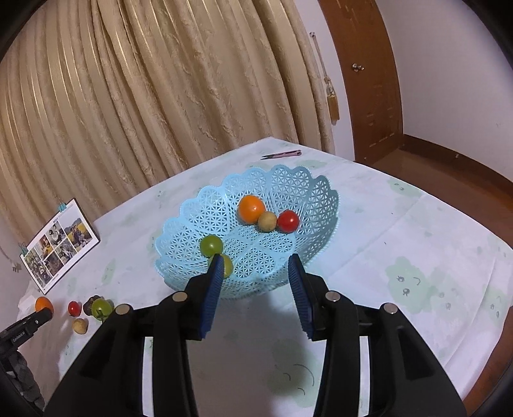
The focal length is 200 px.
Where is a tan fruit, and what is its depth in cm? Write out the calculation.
Location: (267, 221)
Edges: (265, 232), (269, 211)
Size in pixels = √((269 - 265)² + (232 - 211)²) = 21 px
Physical size ≈ 2.6 cm
Distance from the camera = focal length × physical size / size in pixels = 200 × 2.6 / 21 = 24.8 cm
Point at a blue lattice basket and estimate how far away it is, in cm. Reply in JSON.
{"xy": [288, 186], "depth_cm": 26.8}
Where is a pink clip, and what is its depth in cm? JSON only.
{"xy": [282, 155], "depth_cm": 45.4}
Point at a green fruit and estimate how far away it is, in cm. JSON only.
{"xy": [102, 308], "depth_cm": 18.2}
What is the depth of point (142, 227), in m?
0.379
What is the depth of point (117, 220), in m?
0.457
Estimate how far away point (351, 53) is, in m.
1.042
